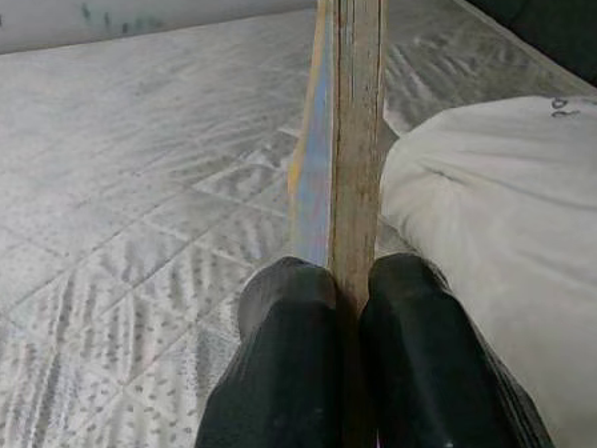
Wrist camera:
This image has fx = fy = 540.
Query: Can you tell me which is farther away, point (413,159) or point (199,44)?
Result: point (199,44)
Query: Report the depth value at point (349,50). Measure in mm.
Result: ~95 mm
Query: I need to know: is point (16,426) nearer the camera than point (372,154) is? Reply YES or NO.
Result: NO
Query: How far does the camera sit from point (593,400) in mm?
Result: ~331 mm
